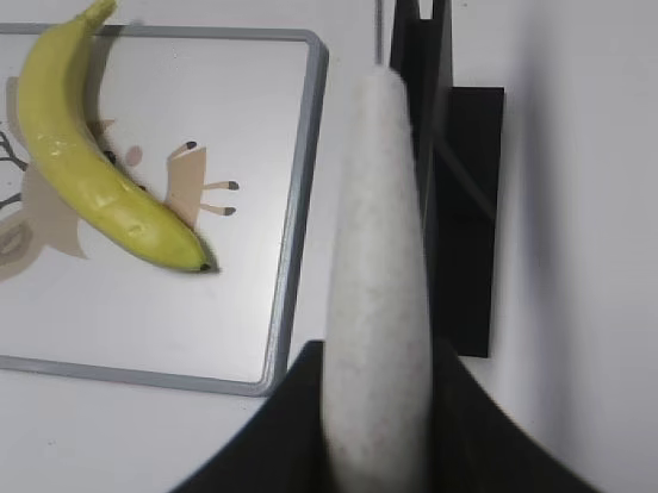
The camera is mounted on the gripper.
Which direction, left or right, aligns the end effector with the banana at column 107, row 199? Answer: Left.
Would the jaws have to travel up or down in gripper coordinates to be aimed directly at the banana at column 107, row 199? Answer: You'd move down.
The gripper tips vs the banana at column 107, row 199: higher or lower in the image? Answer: In the image, the gripper tips appear lower than the banana at column 107, row 199.
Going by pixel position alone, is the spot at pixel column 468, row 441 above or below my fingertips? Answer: In the frame, the spot at pixel column 468, row 441 is below the fingertips.
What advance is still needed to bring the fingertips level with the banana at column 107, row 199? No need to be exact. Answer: 0.21 meters along the approach axis.
